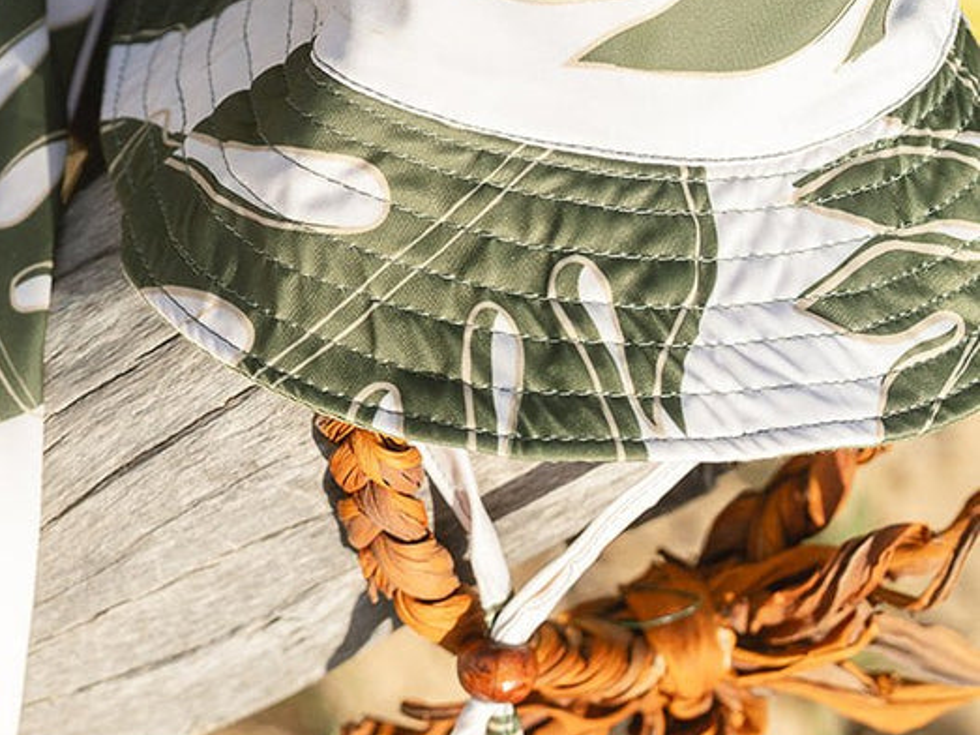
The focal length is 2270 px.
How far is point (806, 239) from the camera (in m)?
0.525
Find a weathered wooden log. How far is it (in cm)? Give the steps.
Pixel: (193, 531)
Opposite edges: (47, 345), (328, 666)
Size in the image = √((328 − 47)² + (666 − 345)²) = 427 px
Physical size ≈ 11.8 cm
Distance = focal length × physical size ÷ size in the image = 2270 × 11.8 ÷ 427 = 62.7 cm
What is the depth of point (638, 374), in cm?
51.8
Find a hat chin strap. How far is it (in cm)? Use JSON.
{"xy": [493, 724], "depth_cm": 60.7}
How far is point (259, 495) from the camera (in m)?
0.614
